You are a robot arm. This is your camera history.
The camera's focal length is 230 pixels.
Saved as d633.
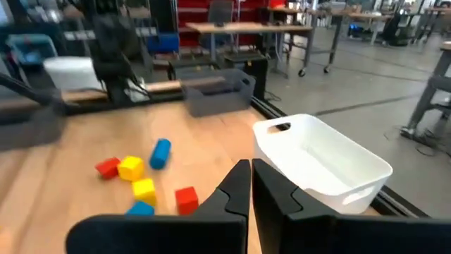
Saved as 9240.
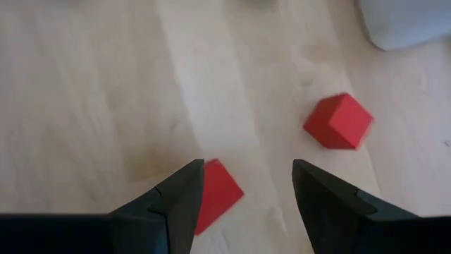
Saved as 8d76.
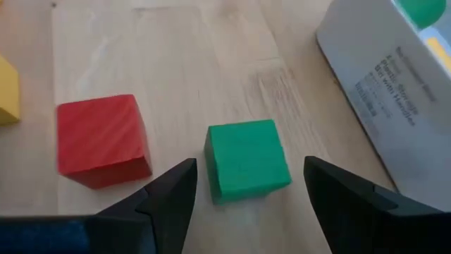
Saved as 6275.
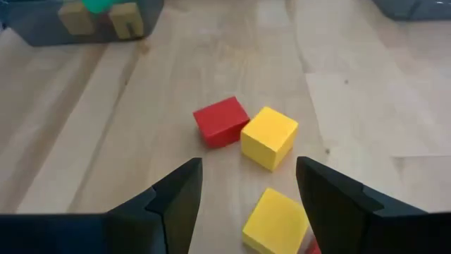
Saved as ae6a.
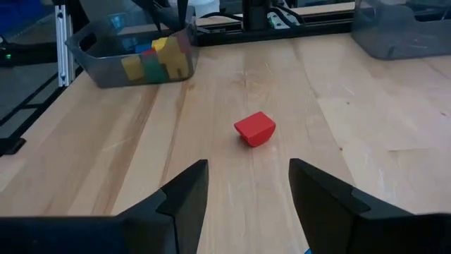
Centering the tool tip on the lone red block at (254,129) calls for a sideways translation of 2.0 cm right.
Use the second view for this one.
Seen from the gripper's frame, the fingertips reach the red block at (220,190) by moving 1.4 cm left, 2.8 cm down and 2.0 cm forward.
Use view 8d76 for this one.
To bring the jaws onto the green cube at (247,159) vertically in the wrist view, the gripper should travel 1.1 cm up.
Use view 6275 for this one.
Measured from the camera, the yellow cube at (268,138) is 15.5 cm away.
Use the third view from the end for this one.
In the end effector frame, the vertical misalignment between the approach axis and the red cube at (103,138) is 2.2 cm up.
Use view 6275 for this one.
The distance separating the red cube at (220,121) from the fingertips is 7.3 cm.
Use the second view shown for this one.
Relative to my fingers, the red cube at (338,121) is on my right.
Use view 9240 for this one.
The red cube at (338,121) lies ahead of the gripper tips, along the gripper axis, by 5.1 cm.
